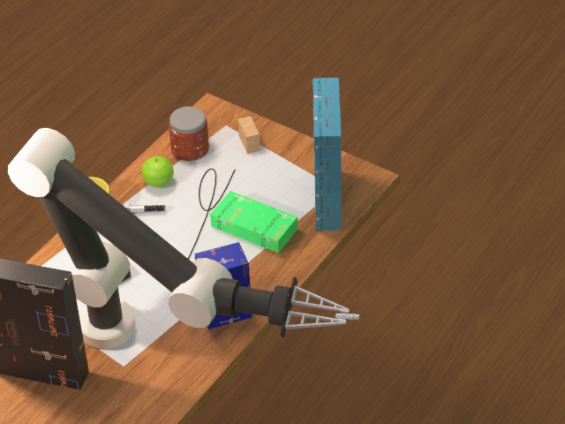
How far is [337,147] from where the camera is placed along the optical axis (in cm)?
332.6

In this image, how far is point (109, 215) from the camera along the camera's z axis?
9.813 ft

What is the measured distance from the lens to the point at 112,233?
2993 millimetres

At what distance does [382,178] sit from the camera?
3.615 meters

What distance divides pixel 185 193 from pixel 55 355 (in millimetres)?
611

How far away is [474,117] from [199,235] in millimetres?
1749

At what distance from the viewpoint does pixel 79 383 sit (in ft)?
10.442

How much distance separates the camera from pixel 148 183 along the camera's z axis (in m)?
3.584

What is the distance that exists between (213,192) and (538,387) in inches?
46.33

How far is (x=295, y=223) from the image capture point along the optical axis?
11.415 feet

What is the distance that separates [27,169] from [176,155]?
0.729 metres

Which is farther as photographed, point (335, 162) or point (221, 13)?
point (221, 13)

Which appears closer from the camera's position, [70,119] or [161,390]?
[161,390]

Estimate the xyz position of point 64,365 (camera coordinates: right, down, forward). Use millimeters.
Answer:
(-436, 306, 3152)

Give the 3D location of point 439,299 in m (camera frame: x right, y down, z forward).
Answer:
(0.443, 0.248, 4.467)

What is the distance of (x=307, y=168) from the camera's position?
3647 mm

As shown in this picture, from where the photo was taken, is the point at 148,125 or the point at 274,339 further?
the point at 148,125
